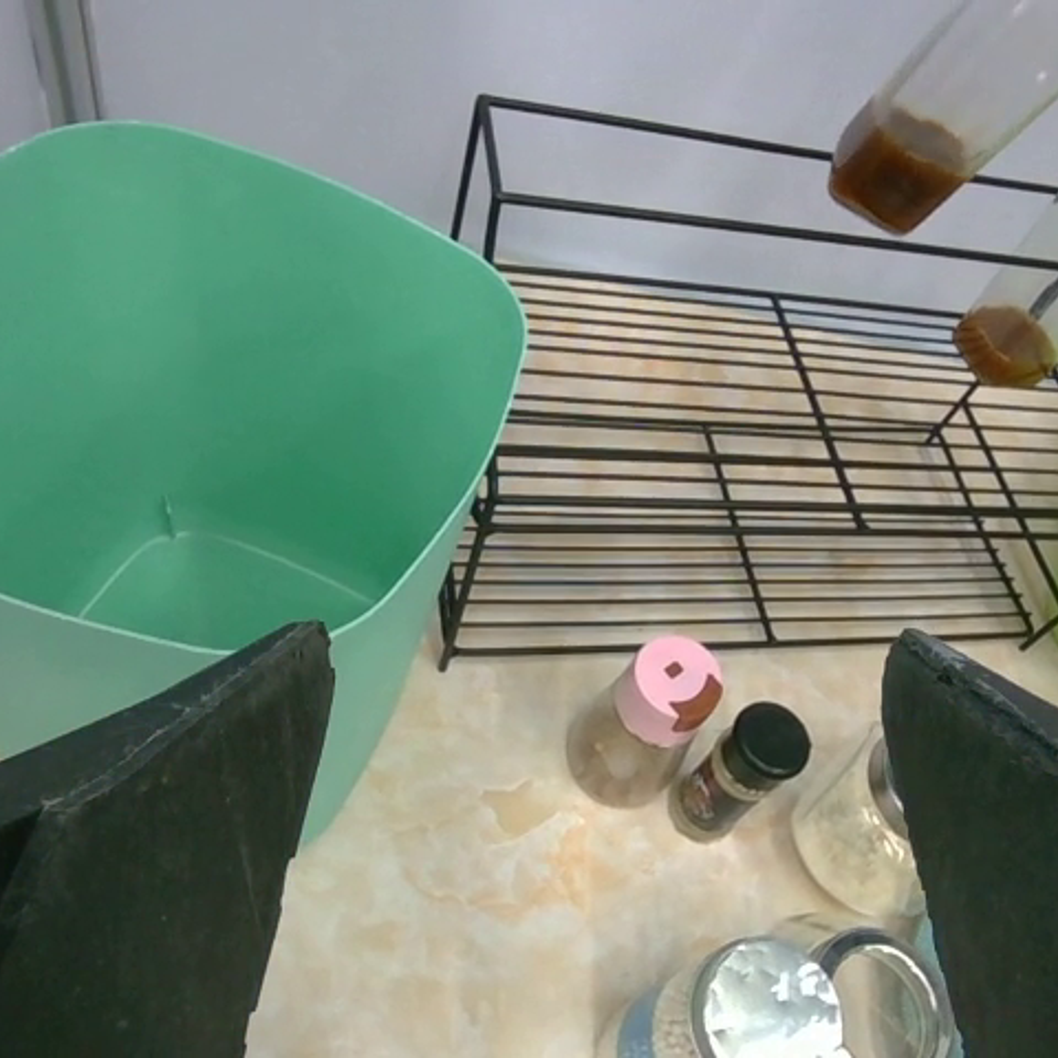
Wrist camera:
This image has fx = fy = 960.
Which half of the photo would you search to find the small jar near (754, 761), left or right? right
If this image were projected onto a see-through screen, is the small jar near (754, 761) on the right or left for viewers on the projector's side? right
